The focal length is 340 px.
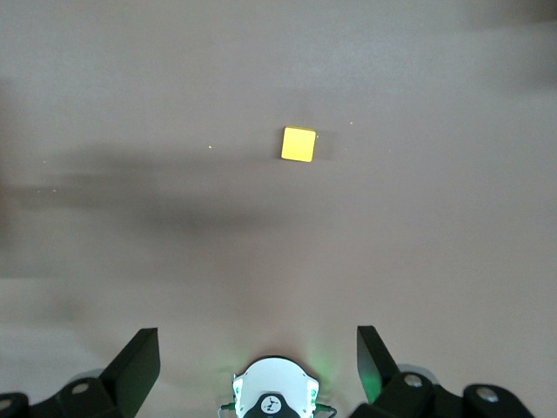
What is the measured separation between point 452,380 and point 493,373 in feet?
0.276

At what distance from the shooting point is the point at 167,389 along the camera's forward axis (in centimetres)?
77.0

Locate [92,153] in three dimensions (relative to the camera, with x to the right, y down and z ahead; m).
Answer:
(-0.342, -0.103, 0.608)

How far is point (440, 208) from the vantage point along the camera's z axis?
605 mm

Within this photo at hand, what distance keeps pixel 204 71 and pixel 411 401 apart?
0.566 metres

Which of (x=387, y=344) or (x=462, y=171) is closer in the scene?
(x=462, y=171)

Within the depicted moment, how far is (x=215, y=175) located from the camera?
0.609 metres

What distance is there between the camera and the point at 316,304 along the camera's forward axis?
26.72 inches

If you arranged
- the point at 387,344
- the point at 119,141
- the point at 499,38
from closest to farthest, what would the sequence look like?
the point at 499,38 < the point at 119,141 < the point at 387,344

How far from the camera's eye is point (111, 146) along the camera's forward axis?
602mm

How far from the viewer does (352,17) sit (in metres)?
0.520

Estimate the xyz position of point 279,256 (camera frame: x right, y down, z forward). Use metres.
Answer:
(-0.002, 0.089, 0.651)

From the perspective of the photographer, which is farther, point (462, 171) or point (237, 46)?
point (462, 171)

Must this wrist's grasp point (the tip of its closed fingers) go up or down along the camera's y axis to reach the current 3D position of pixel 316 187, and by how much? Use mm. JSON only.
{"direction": "up", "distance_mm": 100}

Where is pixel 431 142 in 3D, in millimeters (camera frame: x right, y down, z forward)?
(256, -116, 570)

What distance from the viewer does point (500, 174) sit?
0.580 metres

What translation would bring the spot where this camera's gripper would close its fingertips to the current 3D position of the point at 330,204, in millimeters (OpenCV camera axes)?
(101, -71, 450)

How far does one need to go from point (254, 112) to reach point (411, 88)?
261 millimetres

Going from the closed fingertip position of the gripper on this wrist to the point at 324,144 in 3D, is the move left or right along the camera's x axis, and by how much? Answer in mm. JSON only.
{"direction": "right", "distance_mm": 86}

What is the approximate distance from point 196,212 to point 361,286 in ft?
1.149

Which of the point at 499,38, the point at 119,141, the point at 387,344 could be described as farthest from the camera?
the point at 387,344

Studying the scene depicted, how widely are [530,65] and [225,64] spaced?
1.589ft

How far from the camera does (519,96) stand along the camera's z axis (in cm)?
54.0

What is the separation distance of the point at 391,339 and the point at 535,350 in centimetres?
29.4

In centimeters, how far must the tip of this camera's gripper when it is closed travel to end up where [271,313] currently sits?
54.8

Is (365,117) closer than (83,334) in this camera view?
Yes

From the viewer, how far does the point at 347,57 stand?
538mm
